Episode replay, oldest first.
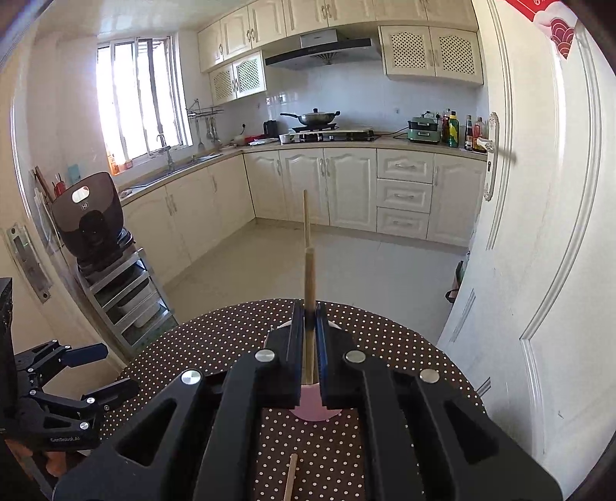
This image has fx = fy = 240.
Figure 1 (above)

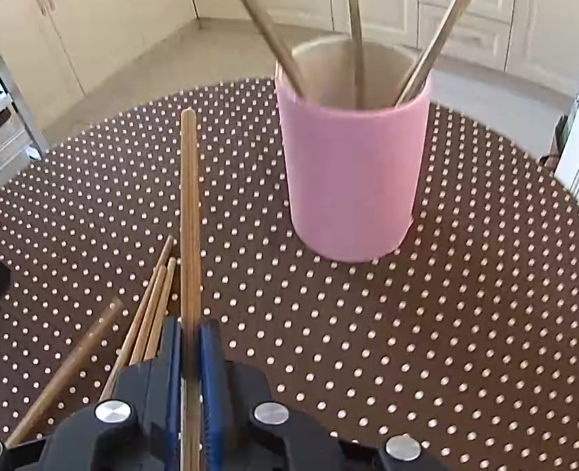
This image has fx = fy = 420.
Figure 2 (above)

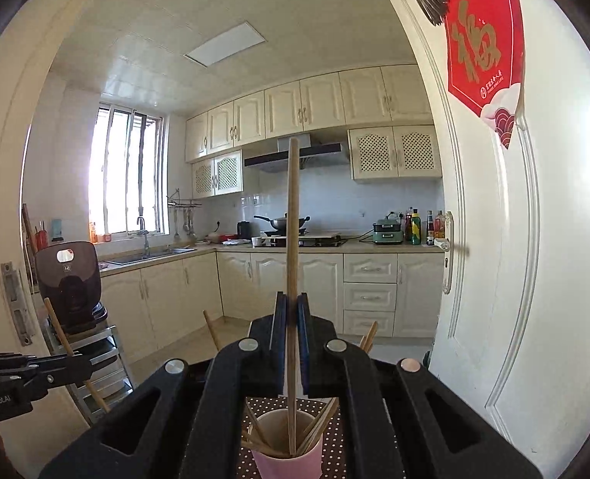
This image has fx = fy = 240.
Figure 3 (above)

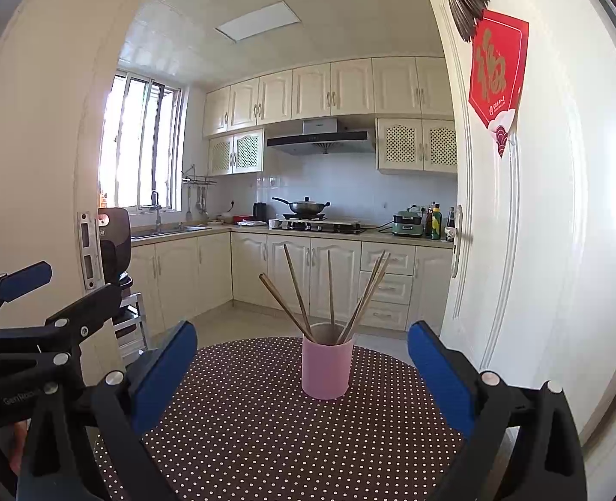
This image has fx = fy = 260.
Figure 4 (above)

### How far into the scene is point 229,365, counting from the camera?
about 0.47 m

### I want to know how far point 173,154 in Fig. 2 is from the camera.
about 0.34 m

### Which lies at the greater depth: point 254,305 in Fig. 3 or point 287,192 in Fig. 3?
point 287,192 in Fig. 3

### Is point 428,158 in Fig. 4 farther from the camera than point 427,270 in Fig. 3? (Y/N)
Y

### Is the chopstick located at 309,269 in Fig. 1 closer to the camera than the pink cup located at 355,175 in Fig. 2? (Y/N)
Y

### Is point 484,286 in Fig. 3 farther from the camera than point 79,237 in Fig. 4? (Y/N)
Y

